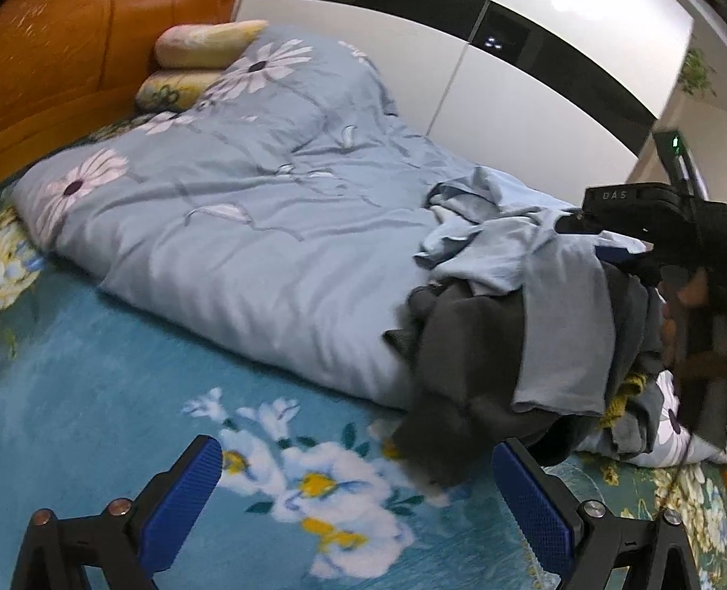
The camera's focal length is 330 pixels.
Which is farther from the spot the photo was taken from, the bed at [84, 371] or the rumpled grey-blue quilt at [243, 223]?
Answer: rumpled grey-blue quilt
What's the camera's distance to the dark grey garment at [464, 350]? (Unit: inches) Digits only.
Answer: 8.4
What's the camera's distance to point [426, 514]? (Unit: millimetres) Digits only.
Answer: 196
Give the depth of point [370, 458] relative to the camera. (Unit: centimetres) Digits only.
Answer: 21.9
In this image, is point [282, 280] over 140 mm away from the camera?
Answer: Yes.
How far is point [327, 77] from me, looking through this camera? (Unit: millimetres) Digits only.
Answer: 737
